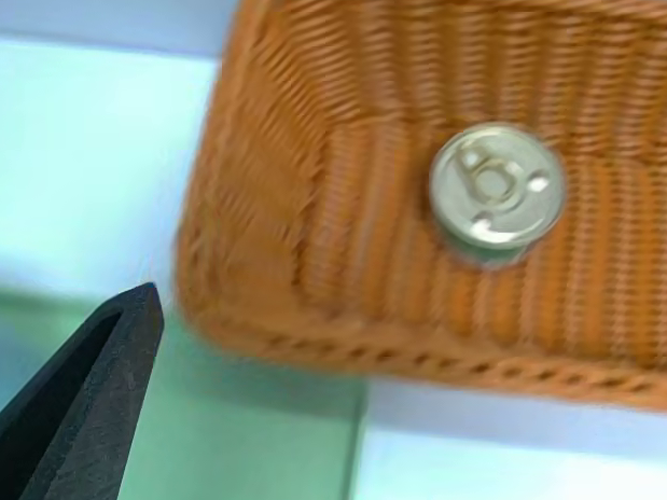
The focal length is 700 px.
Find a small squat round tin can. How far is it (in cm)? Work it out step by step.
Pixel: (496, 170)
Endpoints: (446, 238), (541, 144)
Apparent size = √((541 - 446)² + (238 - 144)²) = 134 px
Real size ≈ 6.7 cm
Depth = focal length × real size / apparent size = 700 × 6.7 / 134 = 35.0 cm
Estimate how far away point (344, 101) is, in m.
0.389
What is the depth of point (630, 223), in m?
0.381
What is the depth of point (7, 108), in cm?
41.7
